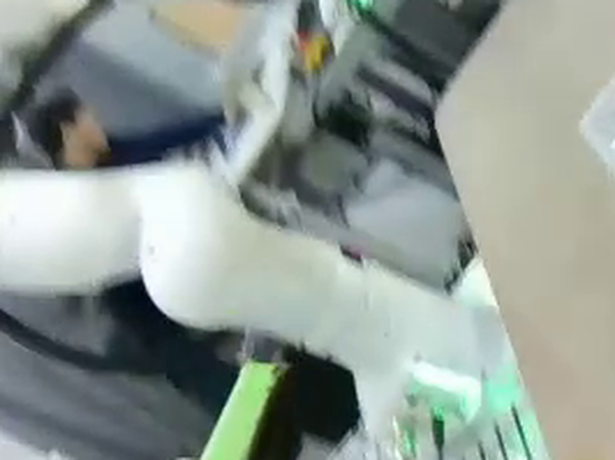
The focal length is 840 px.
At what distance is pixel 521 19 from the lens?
0.868m

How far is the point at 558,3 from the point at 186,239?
433 millimetres

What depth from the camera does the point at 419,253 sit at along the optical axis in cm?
257.6

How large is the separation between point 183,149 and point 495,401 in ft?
7.862

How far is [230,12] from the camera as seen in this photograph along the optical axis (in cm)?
315.2

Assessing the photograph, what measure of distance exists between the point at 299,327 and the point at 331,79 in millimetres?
1448

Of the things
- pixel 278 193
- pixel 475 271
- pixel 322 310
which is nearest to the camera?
pixel 322 310

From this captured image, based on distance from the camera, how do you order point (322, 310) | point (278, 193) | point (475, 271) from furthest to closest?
point (278, 193) → point (475, 271) → point (322, 310)

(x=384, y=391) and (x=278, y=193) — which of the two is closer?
(x=384, y=391)

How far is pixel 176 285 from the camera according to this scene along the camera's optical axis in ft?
2.516

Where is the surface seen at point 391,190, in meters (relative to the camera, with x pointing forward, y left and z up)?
(2.494, -0.251, 0.117)

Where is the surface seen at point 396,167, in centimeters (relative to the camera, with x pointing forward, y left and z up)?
(246.9, -26.3, 18.4)

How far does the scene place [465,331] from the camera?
886 millimetres

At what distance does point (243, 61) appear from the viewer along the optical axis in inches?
121.58

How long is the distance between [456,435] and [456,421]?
0.018m

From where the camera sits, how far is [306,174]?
2.547 meters

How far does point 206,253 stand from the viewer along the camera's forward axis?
2.520ft

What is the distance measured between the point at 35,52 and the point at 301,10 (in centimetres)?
192.2

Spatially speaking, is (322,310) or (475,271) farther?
(475,271)

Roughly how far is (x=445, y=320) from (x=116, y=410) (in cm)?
297.5

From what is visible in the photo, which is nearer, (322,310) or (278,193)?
(322,310)

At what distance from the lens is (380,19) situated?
2.124 metres

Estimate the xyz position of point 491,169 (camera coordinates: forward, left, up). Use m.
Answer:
(0.779, -0.174, 0.056)
